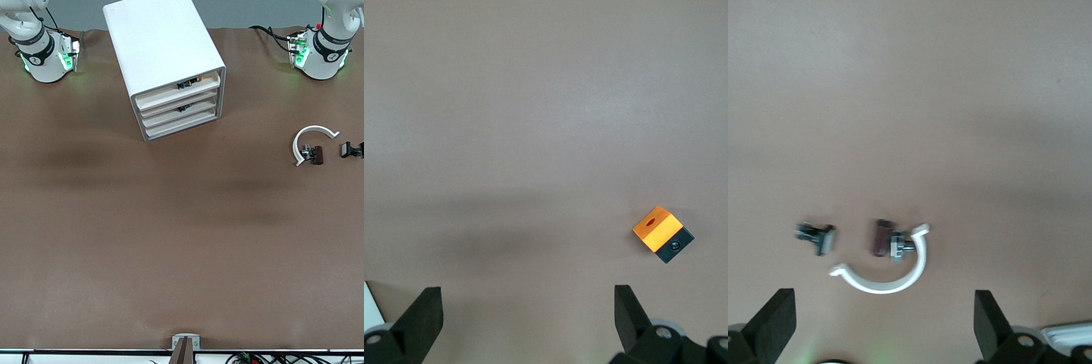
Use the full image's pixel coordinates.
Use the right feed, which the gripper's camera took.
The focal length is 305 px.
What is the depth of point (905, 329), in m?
0.620
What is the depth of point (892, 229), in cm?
53.9
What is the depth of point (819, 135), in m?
0.494
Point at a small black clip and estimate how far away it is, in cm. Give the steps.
Pixel: (819, 236)
Edge pixels: (796, 237), (834, 241)
Apparent span = √((834 - 796)² + (241 - 237)²) = 38 px
True span ≈ 6.8 cm
Distance = focal length × true span / apparent span = 305 × 6.8 / 38 = 54.6 cm
